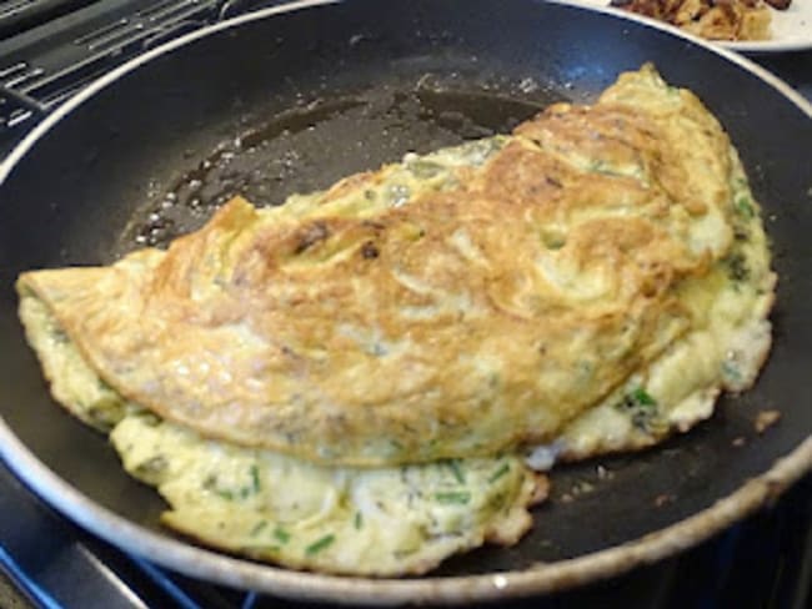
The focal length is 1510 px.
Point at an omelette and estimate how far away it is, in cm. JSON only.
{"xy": [424, 333], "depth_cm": 42.9}
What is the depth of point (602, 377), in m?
0.43
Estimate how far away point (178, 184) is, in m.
0.54
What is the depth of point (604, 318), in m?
0.44
